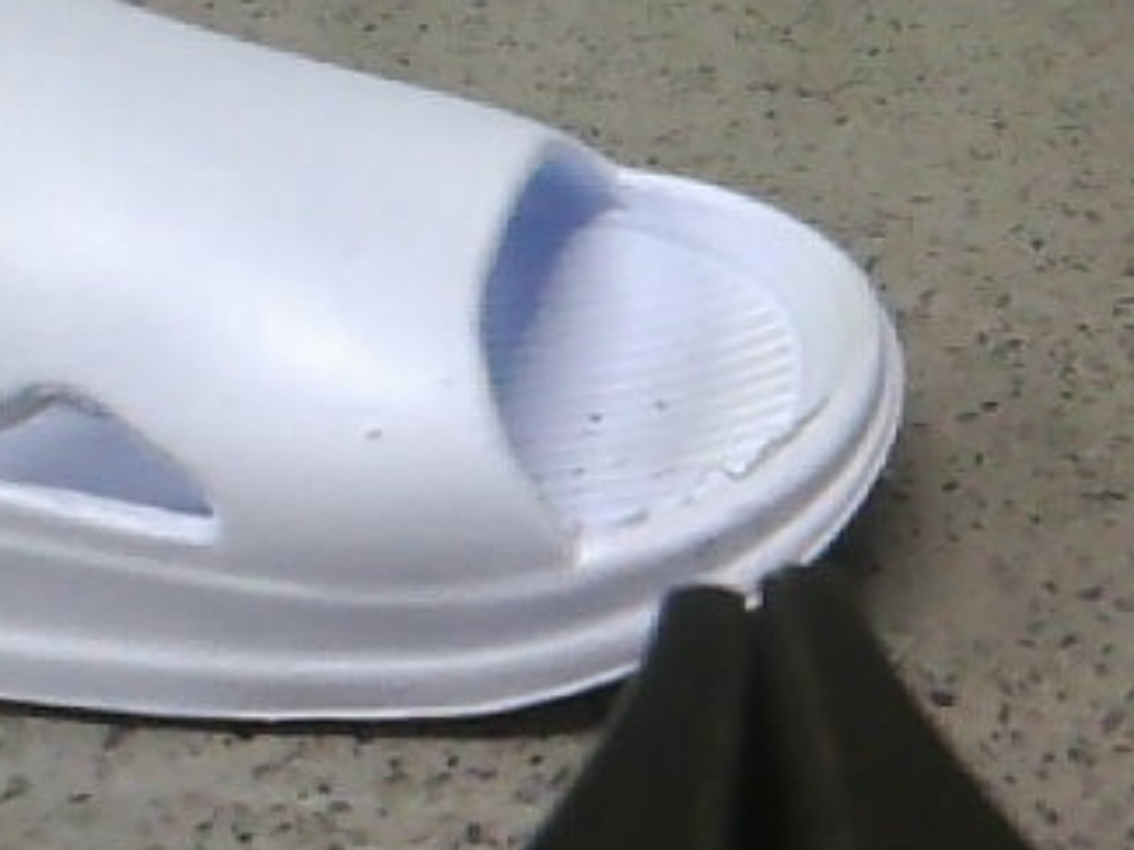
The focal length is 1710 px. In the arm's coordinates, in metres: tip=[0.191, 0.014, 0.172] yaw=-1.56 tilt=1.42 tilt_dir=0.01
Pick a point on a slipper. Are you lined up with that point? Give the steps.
Slipper: at (225, 348)
Where the gripper would land, going straight down: below the picture
Error right in the picture: about -0.055 m
Error up in the picture: about 0.066 m
Picture right, in the arm's axes = (cos(yaw), sin(yaw)) = (cos(-1.56), sin(-1.56)) = (0.011, -1.000)
Picture up, in the arm's axes = (-sin(yaw), cos(yaw)) = (1.000, 0.011)
Move = error right * picture right + error up * picture up = -0.055 * (0.011, -1.000) + 0.066 * (1.000, 0.011) = (0.065, 0.056) m
Target = tip + move = (0.191, 0.014) + (0.065, 0.056) = (0.256, 0.070) m
Distance to move = sqrt(0.065^2 + 0.056^2) = 0.086 m
Lined up (within 0.02 m)? 0.086 >= 0.02, so no
